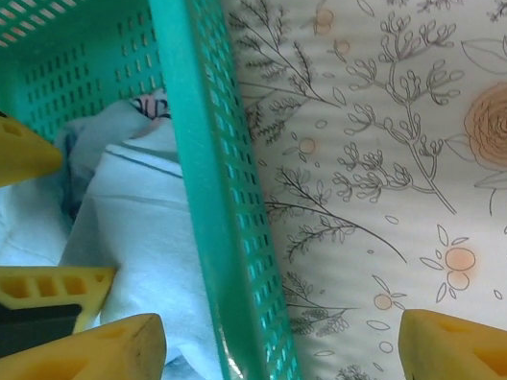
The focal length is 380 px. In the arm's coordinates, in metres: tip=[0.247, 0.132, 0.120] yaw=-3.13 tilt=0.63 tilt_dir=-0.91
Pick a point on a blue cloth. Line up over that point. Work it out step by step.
Blue cloth: at (119, 188)
Where the gripper would land: (363, 264)
Gap right in the picture ~ -0.098 m
Gap up in the picture ~ 0.039 m
Picture right, in the arm's axes = (cos(yaw), sin(yaw)) = (cos(-3.13), sin(-3.13)) = (-1.000, -0.012)
Picture up, in the arm's axes = (-sin(yaw), cos(yaw)) = (0.012, -1.000)
Move = gap right * picture right + gap up * picture up = -0.098 * (-1.000, -0.012) + 0.039 * (0.012, -1.000) = (0.098, -0.038) m
New position = tip + move = (0.247, 0.132) + (0.098, -0.038) = (0.345, 0.094) m
Distance to move = sqrt(0.098**2 + (-0.038)**2) = 0.105 m
Lined up before moving (within 0.02 m)? 0.105 >= 0.02, so no
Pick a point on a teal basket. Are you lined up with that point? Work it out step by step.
Teal basket: at (70, 35)
Where the gripper would land: (363, 264)
Gap right in the picture ~ -0.206 m
Gap up in the picture ~ 0.157 m
Picture right, in the arm's axes = (cos(yaw), sin(yaw)) = (cos(-3.13), sin(-3.13)) = (-1.000, -0.012)
Picture up, in the arm's axes = (-sin(yaw), cos(yaw)) = (0.012, -1.000)
Move = gap right * picture right + gap up * picture up = -0.206 * (-1.000, -0.012) + 0.157 * (0.012, -1.000) = (0.208, -0.155) m
New position = tip + move = (0.247, 0.132) + (0.208, -0.155) = (0.455, -0.023) m
Distance to move = sqrt(0.208**2 + (-0.155)**2) = 0.259 m
Lined up (within 0.02 m)? 0.259 >= 0.02, so no
